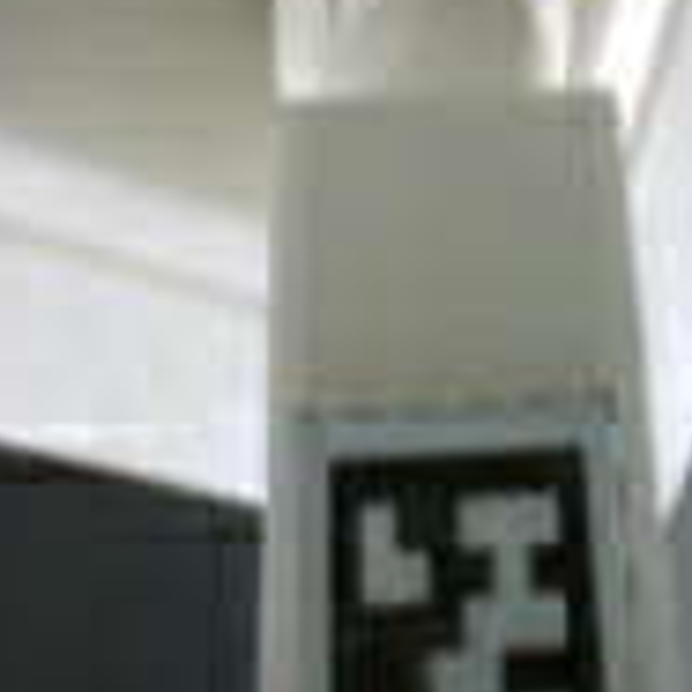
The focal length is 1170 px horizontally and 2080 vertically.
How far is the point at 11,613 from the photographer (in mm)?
218

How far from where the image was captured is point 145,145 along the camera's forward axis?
0.141 meters

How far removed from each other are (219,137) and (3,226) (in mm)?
26

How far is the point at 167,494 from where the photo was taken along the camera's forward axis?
8.09 inches

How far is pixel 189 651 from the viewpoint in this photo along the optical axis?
224 millimetres

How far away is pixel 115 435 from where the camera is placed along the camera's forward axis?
0.155 metres

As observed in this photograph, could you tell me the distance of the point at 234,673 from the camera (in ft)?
0.745

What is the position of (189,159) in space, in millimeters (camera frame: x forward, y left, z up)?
(143, 19, 13)

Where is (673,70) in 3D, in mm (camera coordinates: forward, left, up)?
(133, -37, 18)

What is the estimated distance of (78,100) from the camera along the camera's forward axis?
0.466ft

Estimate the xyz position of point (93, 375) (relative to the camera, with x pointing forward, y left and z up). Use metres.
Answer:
(0.151, 0.032, -0.002)

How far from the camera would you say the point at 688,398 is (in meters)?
0.154

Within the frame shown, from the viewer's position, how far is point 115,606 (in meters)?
0.218
